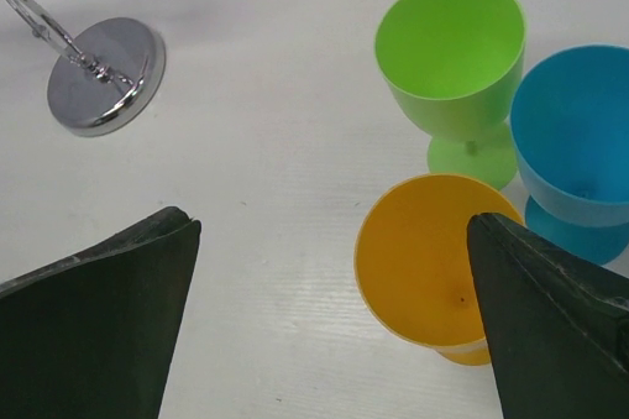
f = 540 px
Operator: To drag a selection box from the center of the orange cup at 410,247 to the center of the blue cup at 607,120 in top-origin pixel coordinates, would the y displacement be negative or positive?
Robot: Negative
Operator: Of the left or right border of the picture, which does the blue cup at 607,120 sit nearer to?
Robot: Right
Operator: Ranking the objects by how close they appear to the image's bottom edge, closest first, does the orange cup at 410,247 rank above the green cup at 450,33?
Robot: Yes
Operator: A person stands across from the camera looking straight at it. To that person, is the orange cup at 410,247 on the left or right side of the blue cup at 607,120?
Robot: Right
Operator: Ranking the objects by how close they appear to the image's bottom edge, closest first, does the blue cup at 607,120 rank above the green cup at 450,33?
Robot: Yes
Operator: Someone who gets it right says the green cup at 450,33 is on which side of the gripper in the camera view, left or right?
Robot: Right
